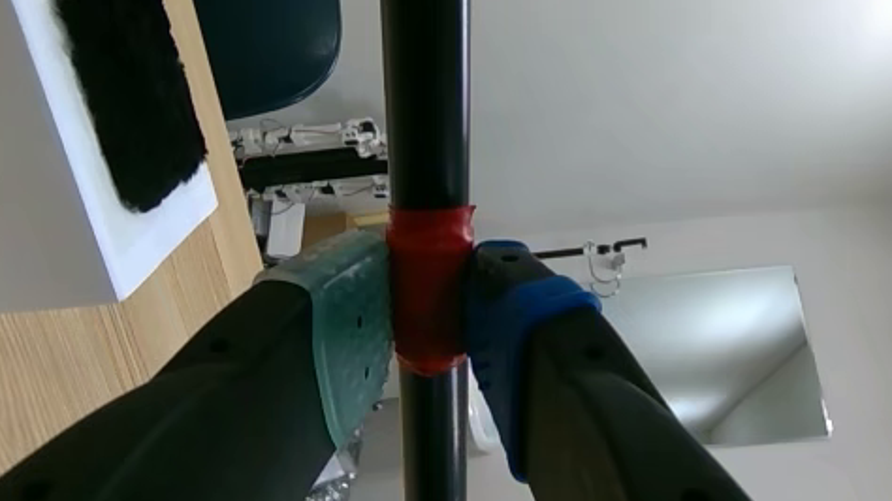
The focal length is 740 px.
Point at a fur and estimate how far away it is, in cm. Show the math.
Pixel: (128, 87)
Edge pixels: (87, 105), (183, 73)
Apparent size = √((183 − 87)² + (105 − 73)²) = 101 px
Actual size ≈ 4.0 cm
Distance from the camera = focal length × actual size / apparent size = 740 × 4.0 / 101 = 29.3 cm
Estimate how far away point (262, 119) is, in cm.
199.2
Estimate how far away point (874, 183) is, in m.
2.559
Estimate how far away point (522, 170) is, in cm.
235.2
